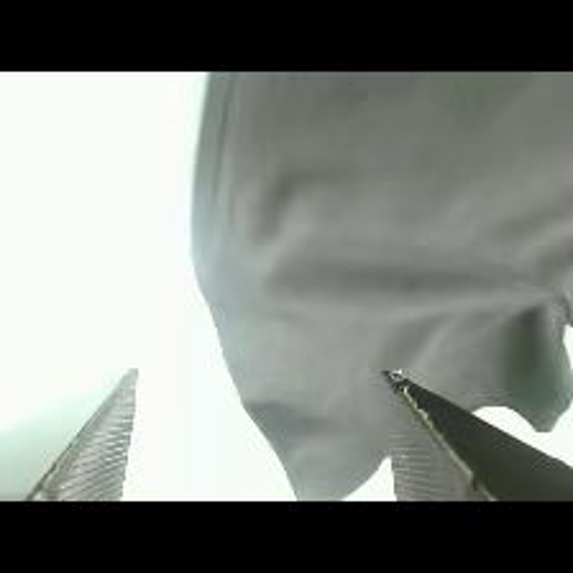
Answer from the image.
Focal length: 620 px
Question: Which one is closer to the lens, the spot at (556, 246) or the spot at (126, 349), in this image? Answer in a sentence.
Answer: From the camera's viewpoint, the closer of the spot at (556, 246) and the spot at (126, 349) is the spot at (126, 349).

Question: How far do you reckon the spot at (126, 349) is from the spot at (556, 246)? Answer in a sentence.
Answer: In the real scene, the spot at (126, 349) and the spot at (556, 246) are separated by 19.4 cm, point to point.

